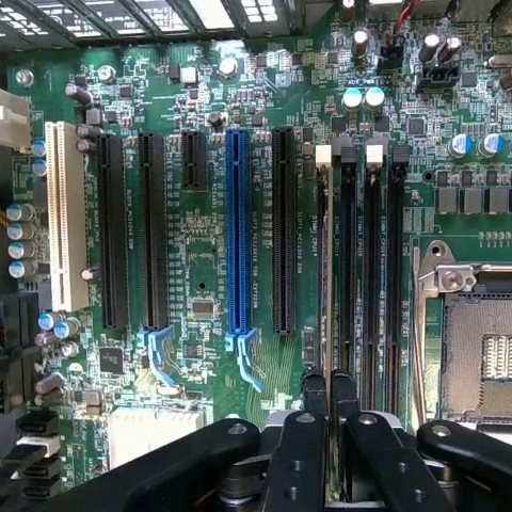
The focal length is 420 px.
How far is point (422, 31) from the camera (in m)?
0.178
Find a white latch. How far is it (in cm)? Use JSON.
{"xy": [324, 156], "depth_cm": 17.0}
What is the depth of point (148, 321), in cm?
19.3
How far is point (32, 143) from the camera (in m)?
0.201
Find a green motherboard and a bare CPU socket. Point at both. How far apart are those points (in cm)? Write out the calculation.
Green motherboard: at (204, 277), depth ≈ 19.8 cm
Bare CPU socket: at (497, 346), depth ≈ 18.3 cm
Offset across the image ≈ 13.4 cm
Depth offset = 19.8 - 18.3 = 1.5 cm
Straight-line distance = √(offset across the image² + depth offset²) = √(13.4² + 1.5²) = 13.5 cm
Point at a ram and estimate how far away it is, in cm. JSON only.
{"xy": [329, 267], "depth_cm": 18.5}
